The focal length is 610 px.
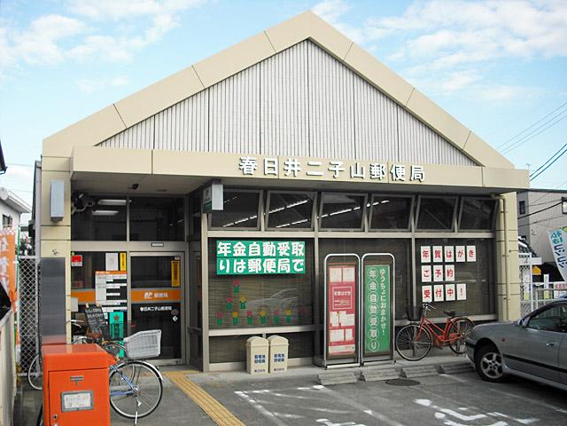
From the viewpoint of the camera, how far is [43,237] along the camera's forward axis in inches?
386

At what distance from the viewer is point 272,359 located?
35.9ft

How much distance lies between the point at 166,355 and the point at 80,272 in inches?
89.6

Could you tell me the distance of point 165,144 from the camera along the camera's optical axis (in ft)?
34.2

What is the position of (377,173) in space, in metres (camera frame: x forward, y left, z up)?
(11.12, -1.73, 0.72)

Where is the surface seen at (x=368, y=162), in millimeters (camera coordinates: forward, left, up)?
(11047, -1542, 912)

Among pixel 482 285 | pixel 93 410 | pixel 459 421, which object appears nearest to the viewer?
pixel 93 410

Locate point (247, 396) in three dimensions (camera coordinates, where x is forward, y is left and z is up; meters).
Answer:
(9.23, 0.55, -2.79)

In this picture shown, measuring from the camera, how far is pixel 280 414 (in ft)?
27.1

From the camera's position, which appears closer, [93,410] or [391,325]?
[93,410]

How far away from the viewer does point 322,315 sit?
1169 centimetres

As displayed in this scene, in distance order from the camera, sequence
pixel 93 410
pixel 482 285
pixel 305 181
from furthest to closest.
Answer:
1. pixel 482 285
2. pixel 305 181
3. pixel 93 410

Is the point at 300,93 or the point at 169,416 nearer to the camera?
the point at 169,416

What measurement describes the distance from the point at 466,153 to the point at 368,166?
270 centimetres

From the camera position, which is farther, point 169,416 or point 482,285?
point 482,285

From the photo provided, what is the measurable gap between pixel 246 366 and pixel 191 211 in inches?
124

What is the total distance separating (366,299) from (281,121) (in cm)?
371

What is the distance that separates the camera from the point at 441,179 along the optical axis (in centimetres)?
1158

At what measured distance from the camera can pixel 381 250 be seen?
40.5 feet

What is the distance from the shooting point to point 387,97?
12125 mm

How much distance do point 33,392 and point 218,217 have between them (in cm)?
419

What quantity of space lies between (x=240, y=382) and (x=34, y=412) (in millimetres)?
3271

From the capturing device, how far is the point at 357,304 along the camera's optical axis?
446 inches
